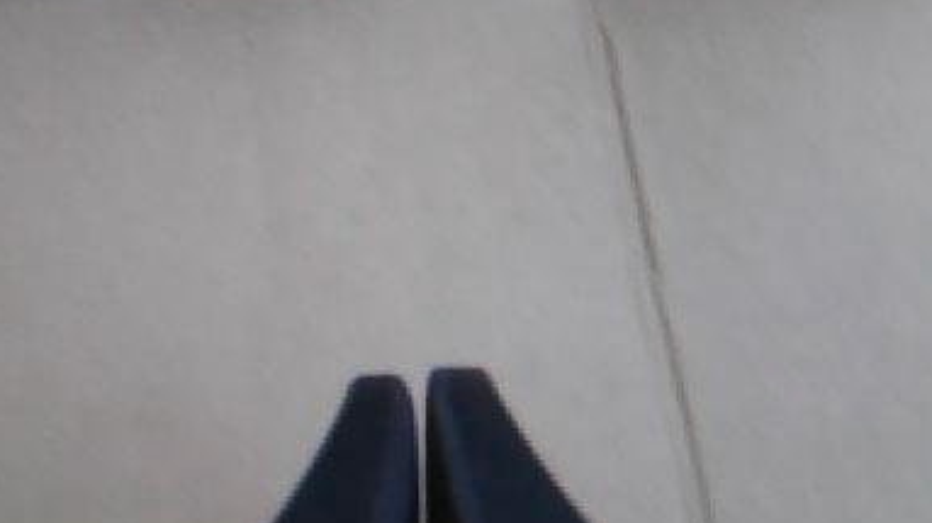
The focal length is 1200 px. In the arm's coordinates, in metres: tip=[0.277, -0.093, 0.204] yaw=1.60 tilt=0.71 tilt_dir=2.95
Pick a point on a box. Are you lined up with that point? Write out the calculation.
Box: pixel (195, 207)
Spot straight below the gripper: (298, 512)
Offset right in the picture ~ -0.022 m
Offset up in the picture ~ 0.064 m
Picture right, in the arm's axes = (cos(yaw), sin(yaw)) = (cos(1.60), sin(1.60)) = (-0.029, 1.000)
Picture up, in the arm's axes = (-sin(yaw), cos(yaw)) = (-1.000, -0.029)
Move = offset right * picture right + offset up * picture up = -0.022 * (-0.029, 1.000) + 0.064 * (-1.000, -0.029) = (-0.063, -0.024) m
Goal = tip + move = (0.277, -0.093) + (-0.063, -0.024) = (0.214, -0.117) m
Length of the move = sqrt((-0.063)**2 + (-0.024)**2) = 0.067 m
Lined up (within 0.02 m)? 0.067 >= 0.02, so no
